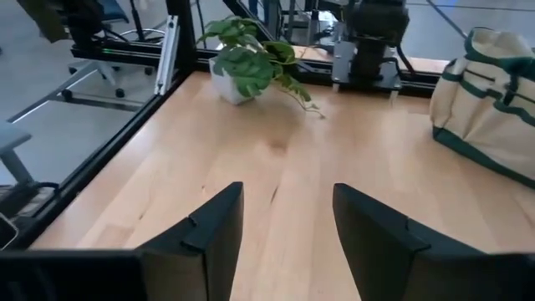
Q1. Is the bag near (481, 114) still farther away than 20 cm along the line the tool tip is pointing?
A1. Yes.

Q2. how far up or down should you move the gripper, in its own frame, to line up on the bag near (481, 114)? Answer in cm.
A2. Move 2.3 cm down.

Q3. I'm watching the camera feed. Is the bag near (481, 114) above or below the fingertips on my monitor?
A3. The bag near (481, 114) appears above the fingertips in the 2D image.

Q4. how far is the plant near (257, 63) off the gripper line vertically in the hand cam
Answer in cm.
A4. Go 3.5 cm up.

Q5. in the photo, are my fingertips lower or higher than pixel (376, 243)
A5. In the photo, the fingertips appear higher than pixel (376, 243).

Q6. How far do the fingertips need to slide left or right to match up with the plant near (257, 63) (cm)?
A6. It's 2.5 cm left.

